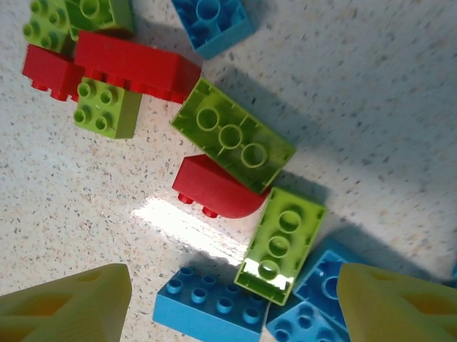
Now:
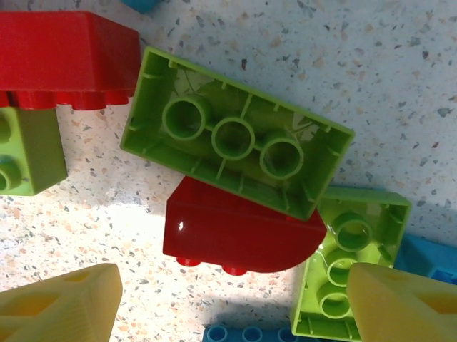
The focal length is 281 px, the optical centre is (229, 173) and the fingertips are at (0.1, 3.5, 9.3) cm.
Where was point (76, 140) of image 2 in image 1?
[146, 117]
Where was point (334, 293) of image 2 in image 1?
[269, 261]
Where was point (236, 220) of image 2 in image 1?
[217, 179]
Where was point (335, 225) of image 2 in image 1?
[280, 212]
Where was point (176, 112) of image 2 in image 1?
[205, 114]
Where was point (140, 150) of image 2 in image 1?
[179, 129]
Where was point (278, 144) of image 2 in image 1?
[253, 147]
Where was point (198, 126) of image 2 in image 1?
[214, 124]
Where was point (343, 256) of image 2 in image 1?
[281, 235]
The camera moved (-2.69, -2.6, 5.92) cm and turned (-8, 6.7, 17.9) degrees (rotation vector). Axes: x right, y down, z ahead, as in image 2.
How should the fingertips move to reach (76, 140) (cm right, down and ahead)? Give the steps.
In image 1: (146, 117)
Lens distortion: small
Without the rotation = (146, 117) rotated by (8, -6.7, -17.9) degrees = (85, 108)
Disparity in y = 108 - 140 = -32 px
Pixels from centre = 108 - 173 = -65 px
Depth = (focal length × move down - pixels from centre × move ahead) / disparity = (281 × (-2.6) - (-65) × 5.92) / (-32) = (-730.6 - (-384.8)) / (-32) = -345.8 / (-32) = 10.8 cm
Right of the camera = (x - centre x) × depth / focal length = (76 - 229) × 10.8 / 281 = -5.9 cm
Down from the camera = (y - centre y) × depth / focal length = (140 - 173) × 10.8 / 281 = -1.3 cm
Offset = (right, down, depth) - fingertips = (-5.9, -1.3, 10.8) - (0.1, 3.5, 9.3) = (-6.0, -4.8, 1.5) cm
Is that point where the fingertips would close? no
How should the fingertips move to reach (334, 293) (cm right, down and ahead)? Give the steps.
In image 1: (269, 261)
Lens distortion: small
Without the rotation = (269, 261) rotated by (8, -6.7, -17.9) degrees = (254, 208)
Disparity in y = 208 - 293 = -85 px
Pixels from centre = 208 - 173 = 35 px
Depth = (focal length × move down - pixels from centre × move ahead) / disparity = (281 × (-2.6) - 35 × 5.92) / (-85) = (-730.6 - 207.2) / (-85) = -937.8 / (-85) = 11.0 cm
Right of the camera = (x - centre x) × depth / focal length = (334 - 229) × 11.0 / 281 = 4.1 cm
Down from the camera = (y - centre y) × depth / focal length = (293 - 173) × 11.0 / 281 = 4.7 cm
Offset = (right, down, depth) - fingertips = (4.1, 4.7, 11.0) - (0.1, 3.5, 9.3) = (4.0, 1.2, 1.7) cm
Is that point where the fingertips would close? no
